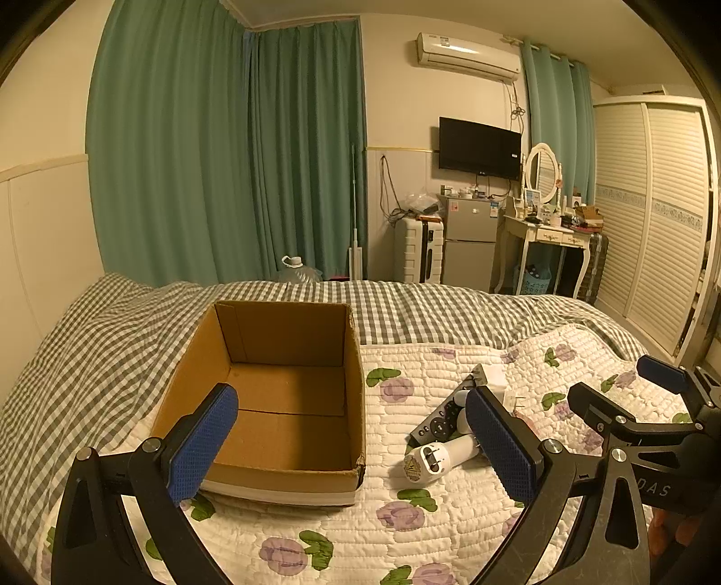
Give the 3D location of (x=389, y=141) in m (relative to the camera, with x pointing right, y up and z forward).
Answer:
(0.317, 1.327, 1.901)

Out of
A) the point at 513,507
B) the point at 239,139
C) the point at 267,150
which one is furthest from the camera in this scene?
the point at 267,150

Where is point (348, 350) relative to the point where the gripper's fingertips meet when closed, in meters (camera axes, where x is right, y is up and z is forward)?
(-0.001, -0.020, 0.220)

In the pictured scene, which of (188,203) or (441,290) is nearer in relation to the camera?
(441,290)

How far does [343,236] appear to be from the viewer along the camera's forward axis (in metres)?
2.323

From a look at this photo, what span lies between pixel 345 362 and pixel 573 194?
2.752 m

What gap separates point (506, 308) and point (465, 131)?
6.219ft

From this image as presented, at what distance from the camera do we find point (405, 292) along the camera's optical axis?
0.591m

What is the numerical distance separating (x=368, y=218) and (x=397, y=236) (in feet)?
1.011

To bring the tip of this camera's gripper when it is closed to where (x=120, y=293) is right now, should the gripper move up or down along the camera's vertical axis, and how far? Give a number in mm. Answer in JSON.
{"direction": "up", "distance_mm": 79}

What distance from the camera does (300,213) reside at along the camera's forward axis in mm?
2223

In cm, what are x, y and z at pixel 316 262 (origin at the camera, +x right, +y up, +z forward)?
(-29.4, 40.6, 242.7)

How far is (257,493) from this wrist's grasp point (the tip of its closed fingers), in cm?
16.1

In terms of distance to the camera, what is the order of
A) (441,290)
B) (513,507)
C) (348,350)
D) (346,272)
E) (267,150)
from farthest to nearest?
(346,272), (267,150), (441,290), (348,350), (513,507)

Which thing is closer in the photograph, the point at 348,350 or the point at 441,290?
the point at 348,350

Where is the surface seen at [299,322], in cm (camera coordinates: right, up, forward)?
(-6.5, -1.9, 36.3)

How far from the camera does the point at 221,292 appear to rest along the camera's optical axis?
0.607m

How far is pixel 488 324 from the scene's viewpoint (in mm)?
492

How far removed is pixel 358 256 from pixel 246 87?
72.00 inches

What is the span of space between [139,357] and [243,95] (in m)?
2.277

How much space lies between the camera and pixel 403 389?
0.375 m

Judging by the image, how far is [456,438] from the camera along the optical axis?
320mm

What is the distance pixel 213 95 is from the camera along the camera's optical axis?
47.56 inches

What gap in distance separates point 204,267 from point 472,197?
1830 mm

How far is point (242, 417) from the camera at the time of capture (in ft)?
1.067

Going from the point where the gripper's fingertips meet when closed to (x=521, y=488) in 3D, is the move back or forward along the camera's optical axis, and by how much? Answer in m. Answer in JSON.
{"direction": "back", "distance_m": 0.073}

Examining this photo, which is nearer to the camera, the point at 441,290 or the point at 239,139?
the point at 441,290
